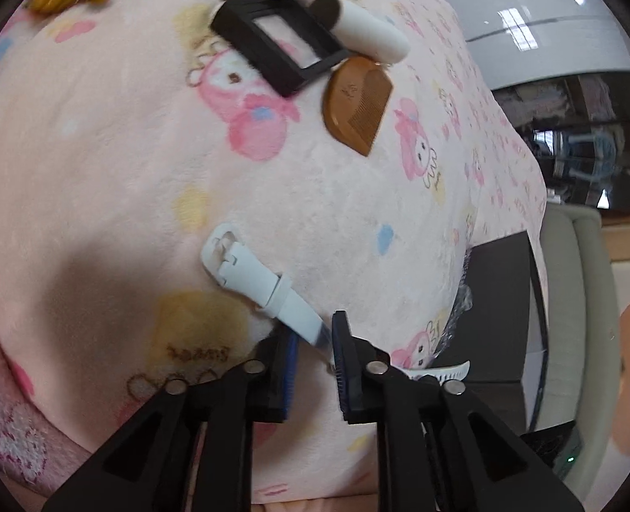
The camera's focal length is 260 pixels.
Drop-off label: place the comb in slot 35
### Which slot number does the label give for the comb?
Slot 35

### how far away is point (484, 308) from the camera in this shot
234 mm.

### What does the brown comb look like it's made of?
It looks like it's made of wood.

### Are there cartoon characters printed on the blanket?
Yes, the blanket has pink cartoon characters printed on it.

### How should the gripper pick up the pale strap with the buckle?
Close the jaws gently across the strap and lift slowly so it doesn't slip or get bent sharply.

